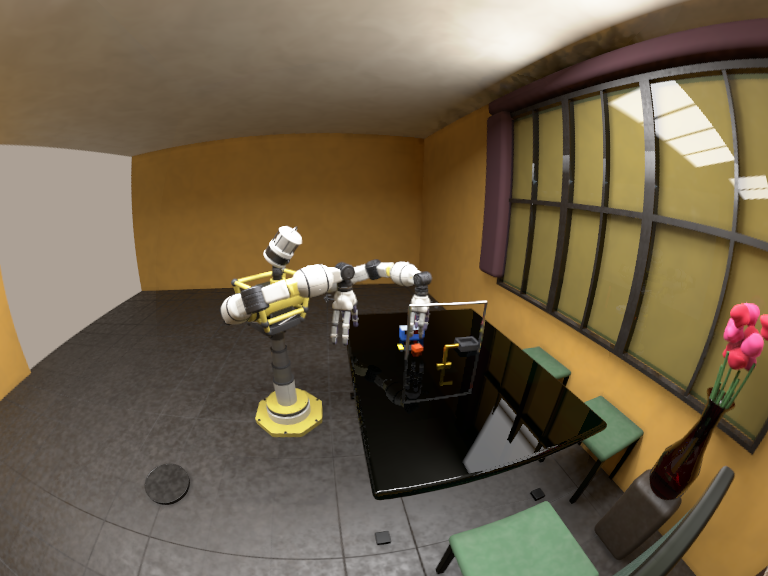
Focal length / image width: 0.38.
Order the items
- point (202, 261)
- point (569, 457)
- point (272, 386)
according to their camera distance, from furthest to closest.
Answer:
point (202, 261) > point (272, 386) > point (569, 457)

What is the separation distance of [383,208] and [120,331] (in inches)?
207.08

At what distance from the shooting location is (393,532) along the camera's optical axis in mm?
1247

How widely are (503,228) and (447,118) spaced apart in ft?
7.141

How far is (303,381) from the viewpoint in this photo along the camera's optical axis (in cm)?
269.6

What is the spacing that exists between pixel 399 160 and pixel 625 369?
515.8 cm

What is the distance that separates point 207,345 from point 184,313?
1436mm

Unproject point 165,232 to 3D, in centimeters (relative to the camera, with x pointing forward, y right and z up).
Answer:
(482.4, -458.3, 116.4)

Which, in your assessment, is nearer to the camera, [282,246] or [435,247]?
[282,246]

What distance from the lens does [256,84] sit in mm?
2366

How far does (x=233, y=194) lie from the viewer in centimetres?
494.4

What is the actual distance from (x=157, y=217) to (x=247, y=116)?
3198mm

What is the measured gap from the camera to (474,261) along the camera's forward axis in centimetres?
369.8

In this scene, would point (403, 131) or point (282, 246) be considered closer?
point (282, 246)

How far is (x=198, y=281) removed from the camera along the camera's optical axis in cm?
527.9

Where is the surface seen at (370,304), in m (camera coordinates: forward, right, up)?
(4.849, -0.226, -0.276)

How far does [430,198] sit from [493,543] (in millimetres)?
5205

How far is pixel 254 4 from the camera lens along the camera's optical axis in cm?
104.9

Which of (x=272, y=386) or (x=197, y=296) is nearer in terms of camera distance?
(x=272, y=386)

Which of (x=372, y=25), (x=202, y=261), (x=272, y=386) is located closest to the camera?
(x=372, y=25)

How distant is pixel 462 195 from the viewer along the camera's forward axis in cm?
391.9

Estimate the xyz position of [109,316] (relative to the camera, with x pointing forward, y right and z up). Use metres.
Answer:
(3.599, -4.998, -0.519)

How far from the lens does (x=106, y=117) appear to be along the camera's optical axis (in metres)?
1.947
